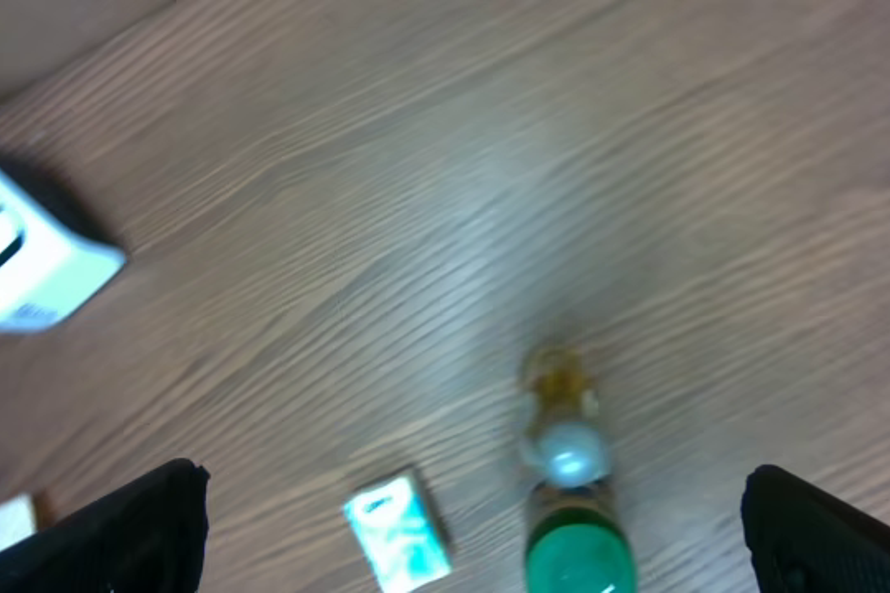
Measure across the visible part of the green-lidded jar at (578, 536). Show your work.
Real size: about 5.4 cm
Edge pixels: (529, 536), (623, 536)
Size in pixels = 623 - 529 = 94 px
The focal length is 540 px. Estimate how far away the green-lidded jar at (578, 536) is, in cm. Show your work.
Distance = focal length * real size / size in pixels = 540 * 5.4 / 94 = 31.0 cm
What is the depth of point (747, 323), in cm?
38.1
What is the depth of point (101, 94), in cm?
41.1
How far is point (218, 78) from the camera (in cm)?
40.5
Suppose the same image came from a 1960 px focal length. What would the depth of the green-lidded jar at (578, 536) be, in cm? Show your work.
Distance = focal length * real size / size in pixels = 1960 * 5.4 / 94 = 112.6 cm
